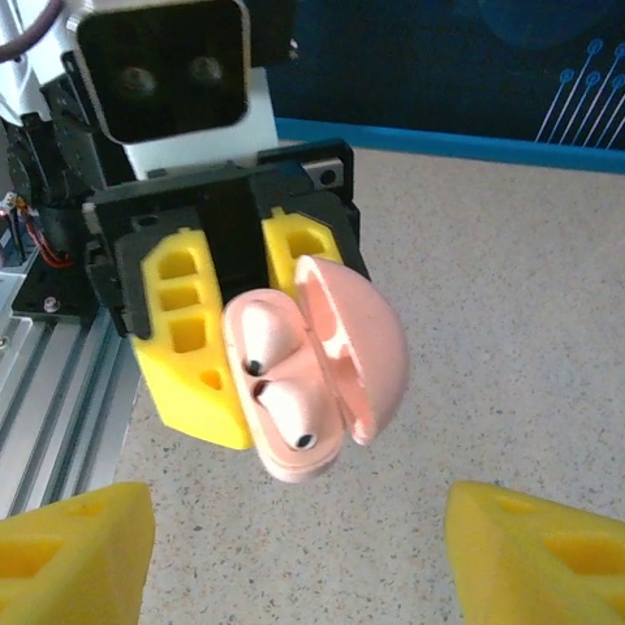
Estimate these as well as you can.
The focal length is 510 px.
Input: To withdraw sideways from the case lid, should the gripper move to the left or to the right?
Output: Left.
Input: what move in the camera's directions, left/right, up/down and forward/back, gets the pink case seen at (333, 378) to where the case lid seen at (354, 322) is?
Output: 0.4 cm to the right, then 1.4 cm up, then 1.1 cm back.
